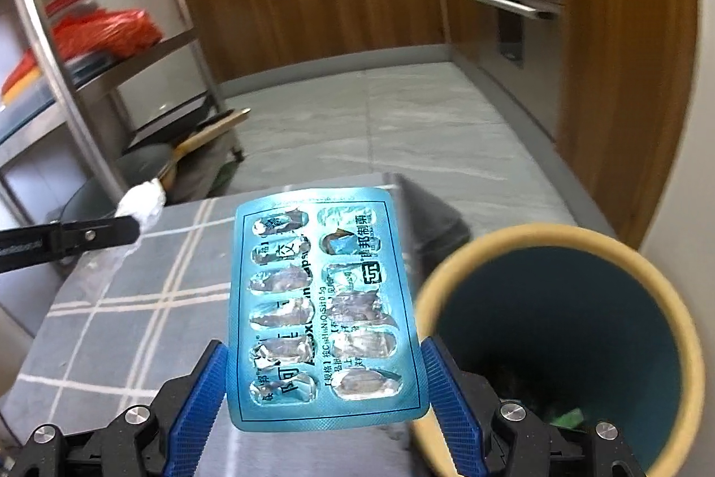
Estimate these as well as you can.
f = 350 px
Prompt: Teleop here, how wide is the empty blue blister pack so I can set the jaws?
(A) 4.0 cm
(B) 6.6 cm
Response: B

